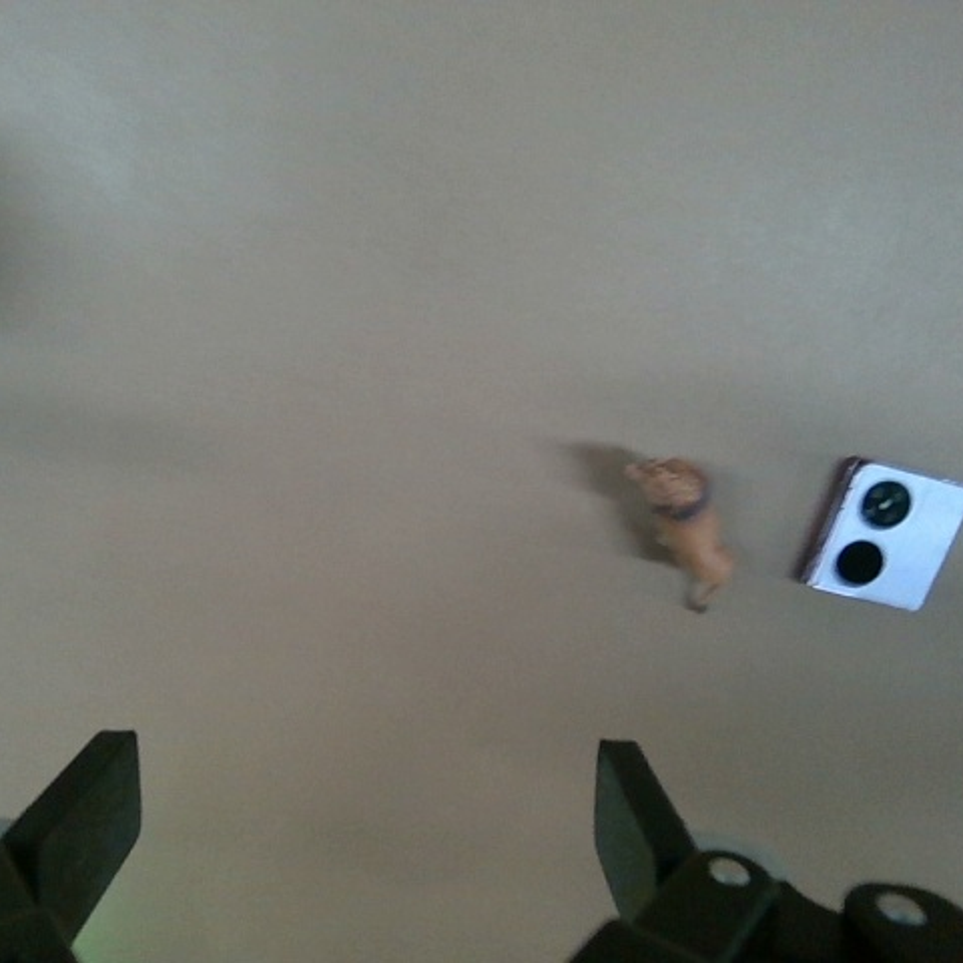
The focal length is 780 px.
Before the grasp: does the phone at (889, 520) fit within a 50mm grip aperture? nope
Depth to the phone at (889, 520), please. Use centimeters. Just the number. 47.7
